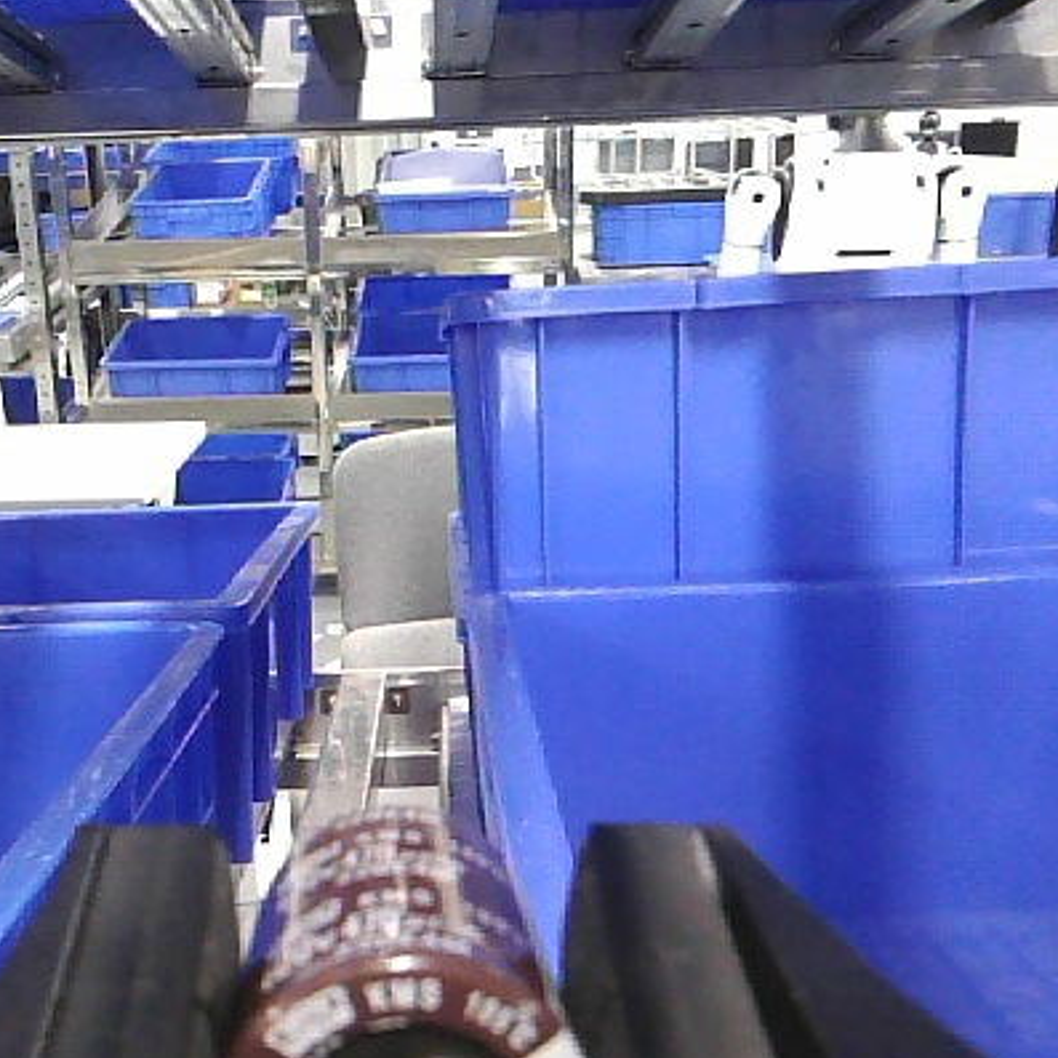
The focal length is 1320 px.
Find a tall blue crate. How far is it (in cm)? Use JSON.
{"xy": [907, 419], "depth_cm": 61.7}
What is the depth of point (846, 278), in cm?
59.5
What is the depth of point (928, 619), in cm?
60.1
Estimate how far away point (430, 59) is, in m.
0.92
